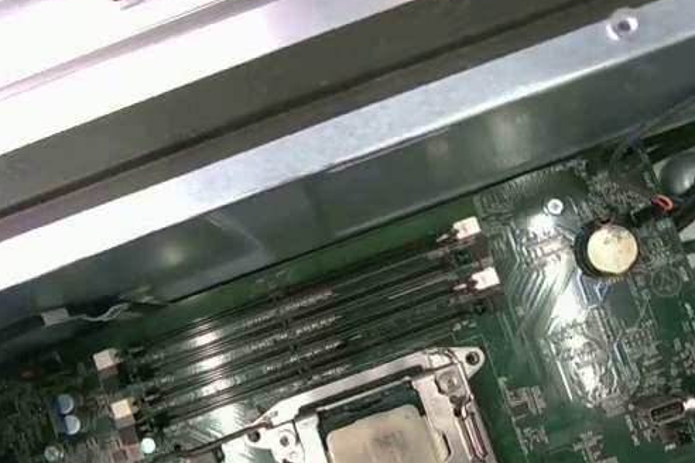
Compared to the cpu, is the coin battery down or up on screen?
Up.
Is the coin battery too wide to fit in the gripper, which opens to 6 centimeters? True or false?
False.
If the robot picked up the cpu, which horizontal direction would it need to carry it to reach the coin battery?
Right.
